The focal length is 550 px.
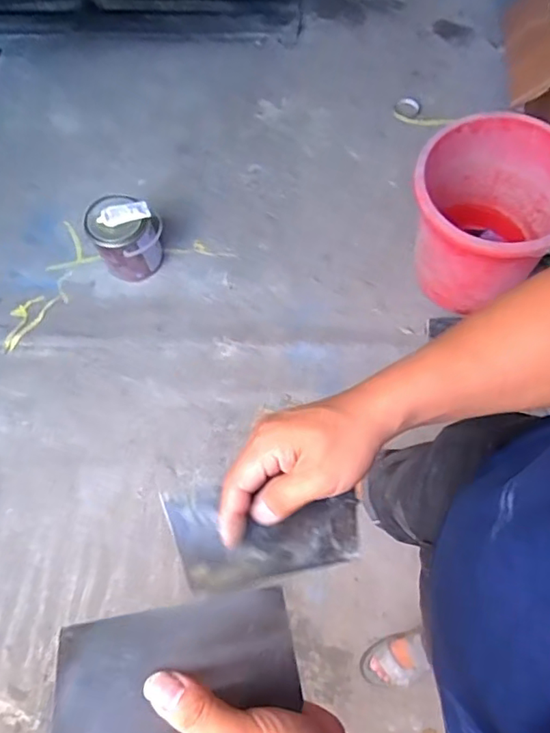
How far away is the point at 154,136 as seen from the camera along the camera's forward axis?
190.0cm

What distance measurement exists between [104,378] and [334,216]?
83.5 cm

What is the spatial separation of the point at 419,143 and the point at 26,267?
4.192ft

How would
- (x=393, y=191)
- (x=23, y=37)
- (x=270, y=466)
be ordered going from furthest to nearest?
1. (x=23, y=37)
2. (x=393, y=191)
3. (x=270, y=466)

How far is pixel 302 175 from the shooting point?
1.865 m

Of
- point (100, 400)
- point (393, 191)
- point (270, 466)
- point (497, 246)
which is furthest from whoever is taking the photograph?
point (393, 191)

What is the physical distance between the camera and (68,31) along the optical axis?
227.5 cm

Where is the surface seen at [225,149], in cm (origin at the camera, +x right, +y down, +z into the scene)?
(-16.0, -70.8, 193.4)

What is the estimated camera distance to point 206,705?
271 millimetres

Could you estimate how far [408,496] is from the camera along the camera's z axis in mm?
752

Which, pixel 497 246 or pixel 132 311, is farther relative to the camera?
pixel 132 311

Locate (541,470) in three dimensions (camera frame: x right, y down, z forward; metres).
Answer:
(0.173, 0.068, 0.341)

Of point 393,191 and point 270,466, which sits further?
point 393,191

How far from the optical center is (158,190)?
1.838m

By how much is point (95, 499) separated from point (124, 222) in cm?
72.0

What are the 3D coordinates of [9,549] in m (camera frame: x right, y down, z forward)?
(-0.657, 0.459, 1.361)

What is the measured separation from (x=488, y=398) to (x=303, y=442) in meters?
0.138

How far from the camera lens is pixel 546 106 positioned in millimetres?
1414

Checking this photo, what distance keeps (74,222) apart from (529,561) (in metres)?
1.726

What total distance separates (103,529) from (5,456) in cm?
31.6

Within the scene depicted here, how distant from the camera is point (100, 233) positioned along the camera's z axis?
1528 millimetres

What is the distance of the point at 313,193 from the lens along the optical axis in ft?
5.933

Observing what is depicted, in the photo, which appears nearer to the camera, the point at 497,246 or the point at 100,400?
the point at 497,246
